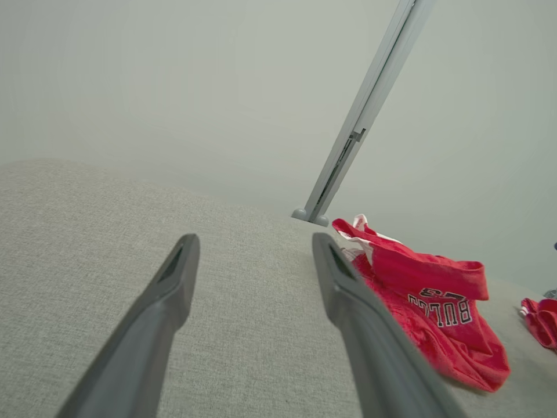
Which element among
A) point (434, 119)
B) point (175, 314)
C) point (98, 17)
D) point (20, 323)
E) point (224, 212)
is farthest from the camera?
point (434, 119)

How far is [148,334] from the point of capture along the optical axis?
6.4 cm

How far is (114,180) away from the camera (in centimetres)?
40.6

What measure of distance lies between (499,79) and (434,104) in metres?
0.156

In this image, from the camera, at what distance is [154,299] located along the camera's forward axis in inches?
2.88

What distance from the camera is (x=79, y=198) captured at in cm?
33.1

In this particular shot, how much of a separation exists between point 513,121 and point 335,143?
45.6 centimetres

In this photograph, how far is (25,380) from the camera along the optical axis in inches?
6.08

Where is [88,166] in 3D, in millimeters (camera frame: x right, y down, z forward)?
(-297, -66, 429)

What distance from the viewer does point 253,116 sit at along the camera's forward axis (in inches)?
28.27

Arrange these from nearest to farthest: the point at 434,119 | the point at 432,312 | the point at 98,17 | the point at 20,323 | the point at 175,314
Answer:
the point at 175,314 → the point at 20,323 → the point at 432,312 → the point at 98,17 → the point at 434,119

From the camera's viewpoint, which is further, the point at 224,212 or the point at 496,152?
the point at 496,152

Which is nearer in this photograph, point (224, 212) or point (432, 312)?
point (432, 312)

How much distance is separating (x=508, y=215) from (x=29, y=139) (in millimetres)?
1390

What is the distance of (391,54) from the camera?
2.200 feet

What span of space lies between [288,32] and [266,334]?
633 millimetres

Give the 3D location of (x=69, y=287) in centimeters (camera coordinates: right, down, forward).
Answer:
(-17.1, 6.4, 21.8)

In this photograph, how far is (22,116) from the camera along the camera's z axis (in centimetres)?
68.9

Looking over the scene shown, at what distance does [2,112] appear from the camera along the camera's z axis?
2.233 ft

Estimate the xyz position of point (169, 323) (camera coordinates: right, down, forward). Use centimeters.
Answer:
(-2.9, 3.1, 7.3)

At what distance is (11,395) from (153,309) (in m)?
0.168

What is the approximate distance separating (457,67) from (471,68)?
1.33 inches

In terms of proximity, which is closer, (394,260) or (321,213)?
(394,260)
